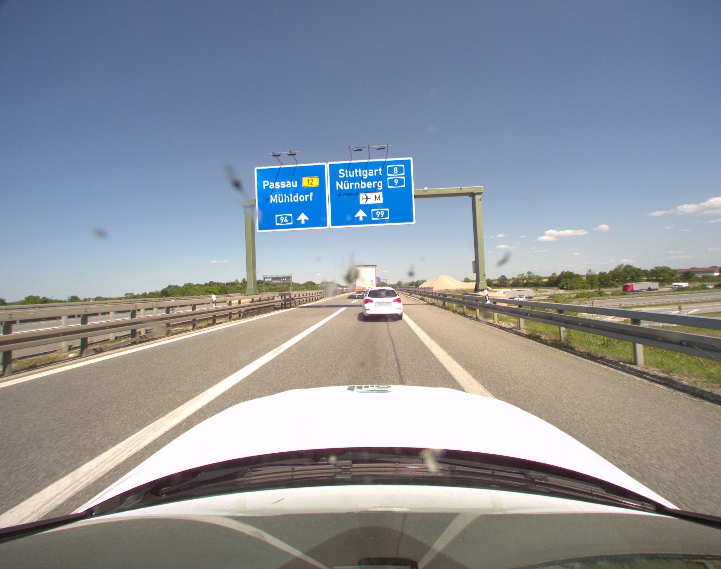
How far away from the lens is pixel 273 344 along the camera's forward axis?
281 inches

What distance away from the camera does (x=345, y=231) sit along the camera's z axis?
17.0 m

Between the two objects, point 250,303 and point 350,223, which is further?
point 350,223

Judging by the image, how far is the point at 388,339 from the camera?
24.4ft

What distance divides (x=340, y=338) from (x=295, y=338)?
1337 mm

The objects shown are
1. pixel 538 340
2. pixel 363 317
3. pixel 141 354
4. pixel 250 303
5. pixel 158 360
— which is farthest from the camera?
pixel 250 303

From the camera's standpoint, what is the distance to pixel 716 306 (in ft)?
216

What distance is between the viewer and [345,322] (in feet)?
37.7

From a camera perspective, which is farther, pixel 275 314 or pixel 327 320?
pixel 275 314

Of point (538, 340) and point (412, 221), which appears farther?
point (412, 221)

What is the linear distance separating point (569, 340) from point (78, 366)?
35.0 ft

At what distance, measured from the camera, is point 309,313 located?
1572 centimetres

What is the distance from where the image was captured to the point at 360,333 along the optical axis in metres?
8.54

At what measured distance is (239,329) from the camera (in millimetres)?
10066

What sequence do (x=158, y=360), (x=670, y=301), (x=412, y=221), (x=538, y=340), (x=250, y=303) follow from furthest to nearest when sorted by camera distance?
(x=670, y=301) → (x=412, y=221) → (x=250, y=303) → (x=538, y=340) → (x=158, y=360)

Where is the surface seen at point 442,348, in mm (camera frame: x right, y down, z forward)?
(1798, 1523, 6319)

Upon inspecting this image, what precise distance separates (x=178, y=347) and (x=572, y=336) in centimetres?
1024

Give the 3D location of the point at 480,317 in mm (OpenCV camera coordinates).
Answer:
(5157, 1547, 12118)

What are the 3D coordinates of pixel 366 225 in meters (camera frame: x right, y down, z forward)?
(0.06, -3.54, 16.75)

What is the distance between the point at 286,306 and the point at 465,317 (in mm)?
14287

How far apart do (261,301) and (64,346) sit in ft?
26.6

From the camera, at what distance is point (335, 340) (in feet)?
24.7

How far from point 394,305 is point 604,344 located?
629 centimetres
